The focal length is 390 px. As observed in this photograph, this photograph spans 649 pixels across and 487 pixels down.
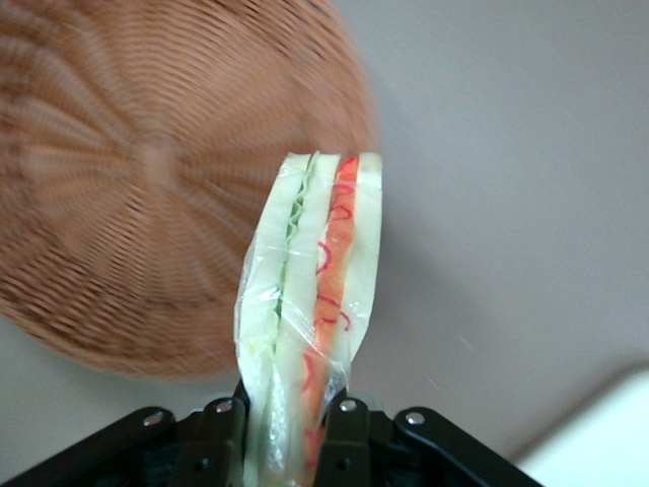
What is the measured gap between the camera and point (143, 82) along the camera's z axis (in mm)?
269

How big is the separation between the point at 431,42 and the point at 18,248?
321mm

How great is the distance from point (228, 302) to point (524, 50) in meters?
0.262

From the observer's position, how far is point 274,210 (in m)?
0.151

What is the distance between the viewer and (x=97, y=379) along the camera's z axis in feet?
1.124

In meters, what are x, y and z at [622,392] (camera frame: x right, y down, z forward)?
(0.223, 0.108, 0.296)

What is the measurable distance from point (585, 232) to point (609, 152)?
0.055 meters

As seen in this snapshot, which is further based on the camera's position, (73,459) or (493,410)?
(493,410)

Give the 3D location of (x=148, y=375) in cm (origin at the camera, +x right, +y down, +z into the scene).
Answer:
(-12.1, 8.6, 26.5)

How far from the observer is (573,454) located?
313 millimetres

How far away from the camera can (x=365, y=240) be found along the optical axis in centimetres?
14.3

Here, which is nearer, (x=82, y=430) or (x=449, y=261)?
(x=449, y=261)

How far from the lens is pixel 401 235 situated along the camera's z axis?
285 millimetres

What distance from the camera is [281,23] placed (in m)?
0.231

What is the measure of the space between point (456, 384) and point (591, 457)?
12.3cm

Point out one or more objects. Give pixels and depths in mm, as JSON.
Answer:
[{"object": "basket", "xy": [132, 193], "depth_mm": 287}, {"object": "sandwich", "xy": [309, 303], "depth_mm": 132}, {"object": "tray", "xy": [597, 436], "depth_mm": 307}]

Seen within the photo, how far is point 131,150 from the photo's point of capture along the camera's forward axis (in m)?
0.280

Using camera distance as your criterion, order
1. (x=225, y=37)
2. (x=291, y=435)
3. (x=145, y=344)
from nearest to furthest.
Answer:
(x=291, y=435) < (x=225, y=37) < (x=145, y=344)
